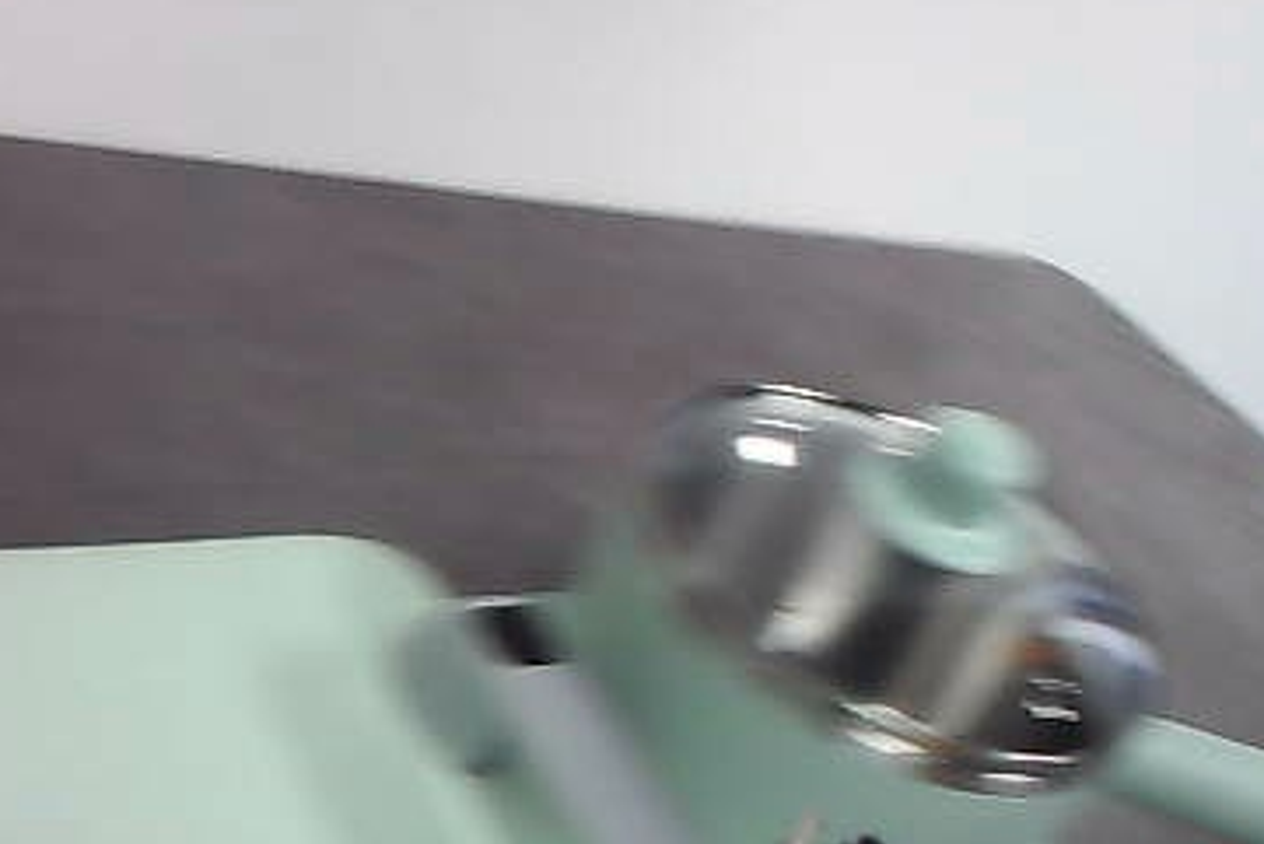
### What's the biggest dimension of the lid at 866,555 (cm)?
15.1 cm

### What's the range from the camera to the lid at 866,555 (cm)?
40.6 cm

